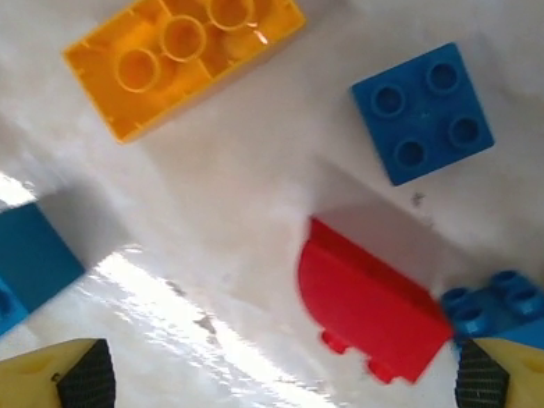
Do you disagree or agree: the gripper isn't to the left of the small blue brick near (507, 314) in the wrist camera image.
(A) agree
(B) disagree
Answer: B
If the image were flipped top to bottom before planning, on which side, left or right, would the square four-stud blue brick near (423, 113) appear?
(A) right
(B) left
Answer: A
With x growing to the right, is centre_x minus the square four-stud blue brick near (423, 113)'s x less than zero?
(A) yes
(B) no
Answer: A
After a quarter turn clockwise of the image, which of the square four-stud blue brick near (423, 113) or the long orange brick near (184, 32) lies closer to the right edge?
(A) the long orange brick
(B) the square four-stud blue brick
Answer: A
